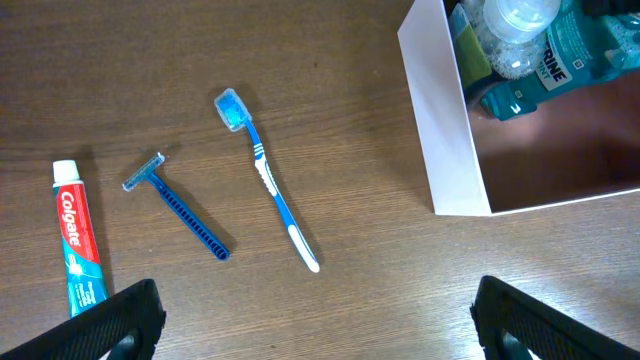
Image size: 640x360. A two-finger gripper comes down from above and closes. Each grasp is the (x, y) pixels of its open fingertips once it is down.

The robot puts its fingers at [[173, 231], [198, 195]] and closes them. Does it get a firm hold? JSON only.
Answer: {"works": true}

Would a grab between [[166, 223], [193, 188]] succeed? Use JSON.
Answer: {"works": true}

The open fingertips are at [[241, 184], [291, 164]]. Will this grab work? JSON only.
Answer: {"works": true}

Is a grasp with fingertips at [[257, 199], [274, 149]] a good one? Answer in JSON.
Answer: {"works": false, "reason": "slips"}

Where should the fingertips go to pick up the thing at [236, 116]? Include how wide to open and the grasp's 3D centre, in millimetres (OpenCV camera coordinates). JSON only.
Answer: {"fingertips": [[254, 190], [285, 172]], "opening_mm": 34, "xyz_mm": [-49, 1, 309]}

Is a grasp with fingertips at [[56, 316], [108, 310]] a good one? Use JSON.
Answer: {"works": false, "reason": "slips"}

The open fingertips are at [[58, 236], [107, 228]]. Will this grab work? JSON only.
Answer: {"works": true}

